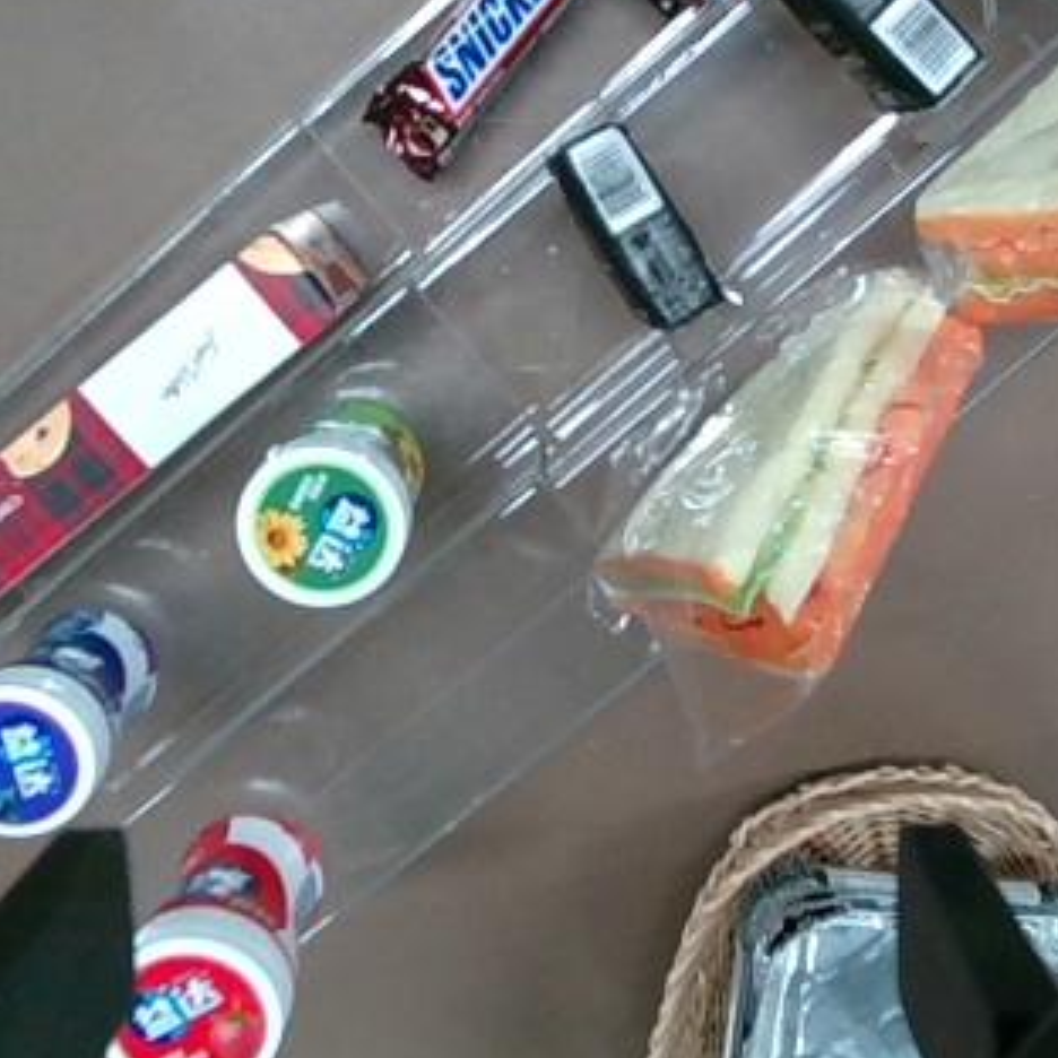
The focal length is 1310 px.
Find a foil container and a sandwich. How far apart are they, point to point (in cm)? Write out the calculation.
Foil container: at (829, 1035), depth ≈ 54.5 cm
Sandwich: at (791, 469), depth ≈ 36.9 cm
Gap in the image plane ≈ 25.2 cm
Depth gap = 54.5 − 36.9 = 17.6 cm
Distance = √(gap in the image plane² + depth gap²) = √(25.2² + 17.6²) = 30.7 cm
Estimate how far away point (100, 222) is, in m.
0.572
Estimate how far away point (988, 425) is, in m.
0.597
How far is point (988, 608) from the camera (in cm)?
61.2
